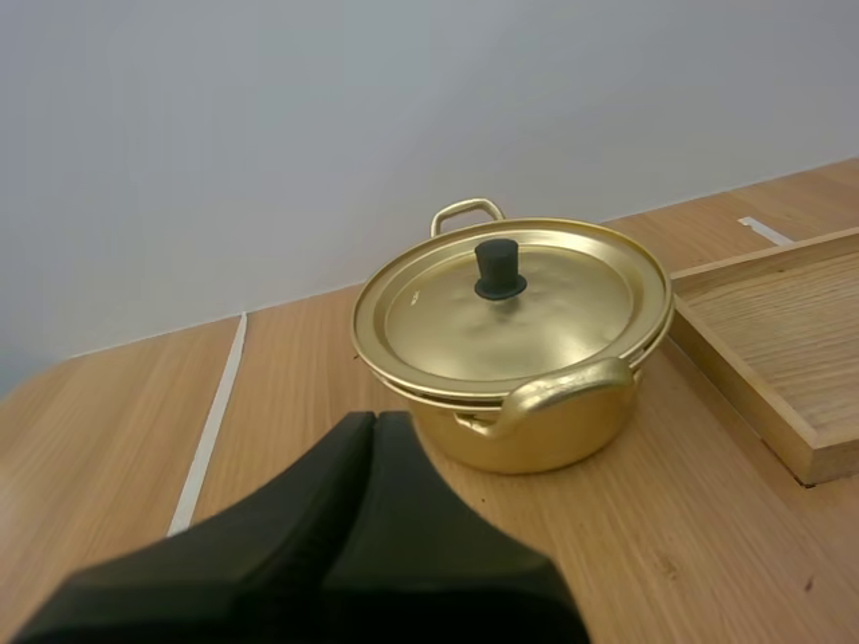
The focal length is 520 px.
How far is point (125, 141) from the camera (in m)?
0.408
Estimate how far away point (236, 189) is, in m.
0.441
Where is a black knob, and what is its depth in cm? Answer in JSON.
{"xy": [499, 269], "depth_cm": 27.0}
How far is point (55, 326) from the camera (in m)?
0.487
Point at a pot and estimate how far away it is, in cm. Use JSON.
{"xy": [537, 435], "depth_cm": 24.4}
